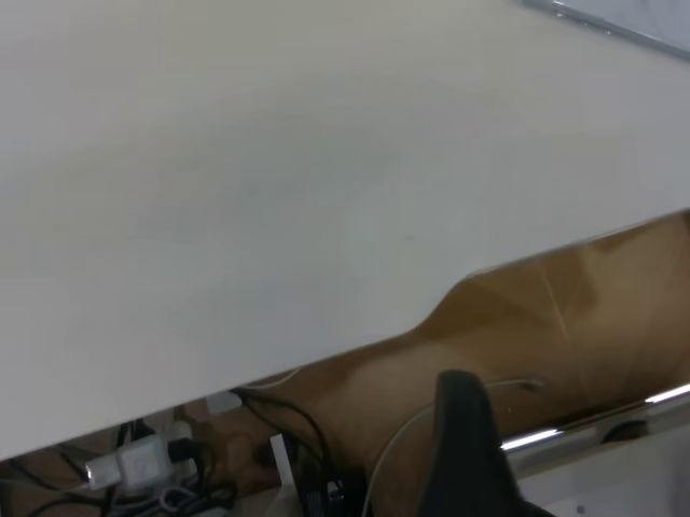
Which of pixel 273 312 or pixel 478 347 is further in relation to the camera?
pixel 478 347

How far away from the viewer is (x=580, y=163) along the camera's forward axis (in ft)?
1.511

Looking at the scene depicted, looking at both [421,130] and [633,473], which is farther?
[633,473]

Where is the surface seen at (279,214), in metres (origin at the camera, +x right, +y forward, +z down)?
(-0.050, 0.452, -0.035)

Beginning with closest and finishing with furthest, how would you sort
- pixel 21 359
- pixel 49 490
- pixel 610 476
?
pixel 21 359 < pixel 610 476 < pixel 49 490

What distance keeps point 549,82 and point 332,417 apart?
78.1 cm

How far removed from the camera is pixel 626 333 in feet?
3.899

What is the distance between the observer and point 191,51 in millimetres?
470

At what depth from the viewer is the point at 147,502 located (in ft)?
3.575

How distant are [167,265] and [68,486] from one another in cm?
82.7

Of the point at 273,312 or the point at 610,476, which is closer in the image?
the point at 273,312

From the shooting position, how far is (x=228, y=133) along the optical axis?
461 millimetres

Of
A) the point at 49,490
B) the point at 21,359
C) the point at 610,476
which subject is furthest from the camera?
the point at 49,490

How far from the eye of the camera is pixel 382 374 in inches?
44.89

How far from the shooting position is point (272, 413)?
1128 millimetres

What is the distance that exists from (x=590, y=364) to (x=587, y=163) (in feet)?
2.617

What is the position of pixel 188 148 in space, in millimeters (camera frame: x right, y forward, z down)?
(-114, 459, -82)

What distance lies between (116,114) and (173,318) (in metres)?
0.149

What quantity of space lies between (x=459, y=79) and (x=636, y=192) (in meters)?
0.145

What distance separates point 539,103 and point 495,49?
0.051 meters

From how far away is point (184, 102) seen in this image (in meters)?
0.464

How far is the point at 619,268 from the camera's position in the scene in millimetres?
1215

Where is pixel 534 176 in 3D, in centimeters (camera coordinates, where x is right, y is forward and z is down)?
(12.6, 45.9, -6.3)
